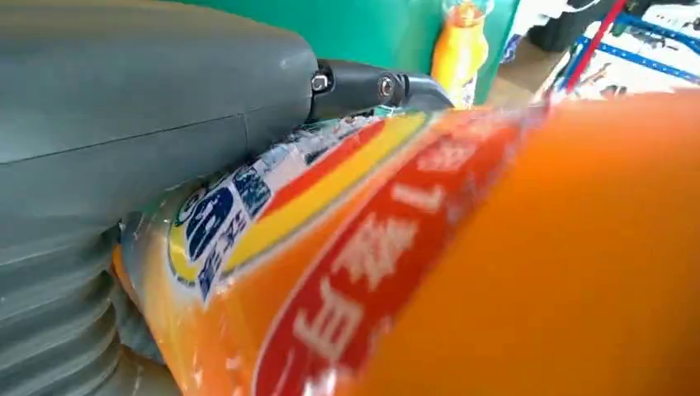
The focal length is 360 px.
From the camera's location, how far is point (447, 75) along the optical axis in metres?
0.49

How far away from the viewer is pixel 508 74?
2.858 feet
